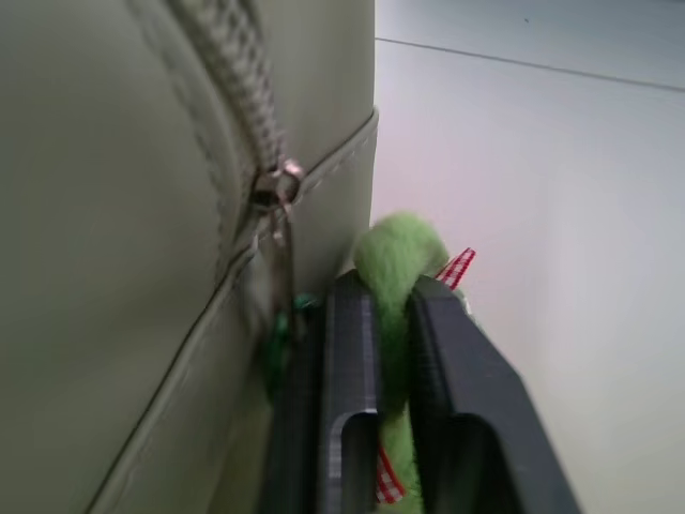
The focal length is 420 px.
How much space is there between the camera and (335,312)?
71 millimetres

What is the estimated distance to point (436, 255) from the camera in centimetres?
8.9

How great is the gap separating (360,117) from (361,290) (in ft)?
0.150

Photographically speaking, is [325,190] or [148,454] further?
[325,190]

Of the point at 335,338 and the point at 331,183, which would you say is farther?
the point at 331,183

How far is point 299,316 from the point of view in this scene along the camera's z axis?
0.283 feet

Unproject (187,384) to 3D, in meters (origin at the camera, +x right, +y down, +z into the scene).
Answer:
(-0.024, 0.021, 0.068)

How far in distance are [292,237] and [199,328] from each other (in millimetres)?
24

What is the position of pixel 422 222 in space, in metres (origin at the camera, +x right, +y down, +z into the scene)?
(0.018, -0.006, 0.090)

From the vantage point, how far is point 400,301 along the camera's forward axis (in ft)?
0.254

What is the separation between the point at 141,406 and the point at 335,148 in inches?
2.40

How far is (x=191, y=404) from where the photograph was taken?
0.227ft

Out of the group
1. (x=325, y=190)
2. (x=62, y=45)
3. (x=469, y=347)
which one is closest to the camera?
(x=62, y=45)

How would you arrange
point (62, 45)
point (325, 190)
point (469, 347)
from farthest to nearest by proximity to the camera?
point (325, 190), point (469, 347), point (62, 45)

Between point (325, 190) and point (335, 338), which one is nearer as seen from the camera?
point (335, 338)

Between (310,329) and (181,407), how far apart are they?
0.079ft

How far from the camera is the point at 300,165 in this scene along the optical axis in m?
0.078

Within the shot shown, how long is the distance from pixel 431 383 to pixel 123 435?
0.149 feet

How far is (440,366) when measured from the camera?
63 millimetres

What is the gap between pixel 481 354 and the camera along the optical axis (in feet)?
0.212

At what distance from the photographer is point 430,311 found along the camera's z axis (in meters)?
0.071

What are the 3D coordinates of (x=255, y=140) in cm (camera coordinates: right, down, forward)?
(-1.3, -1.7, 6.5)

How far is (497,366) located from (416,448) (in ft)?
0.060
